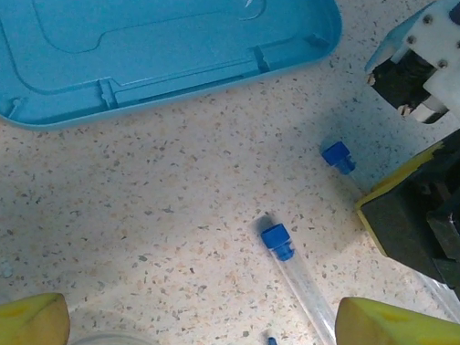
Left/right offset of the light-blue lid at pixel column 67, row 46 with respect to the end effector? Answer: 8.3 centimetres left
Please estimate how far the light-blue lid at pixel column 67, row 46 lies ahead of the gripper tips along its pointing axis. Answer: ~16.3 centimetres
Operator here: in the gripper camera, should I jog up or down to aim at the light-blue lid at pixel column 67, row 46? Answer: up
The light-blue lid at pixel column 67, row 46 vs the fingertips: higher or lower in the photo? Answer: higher
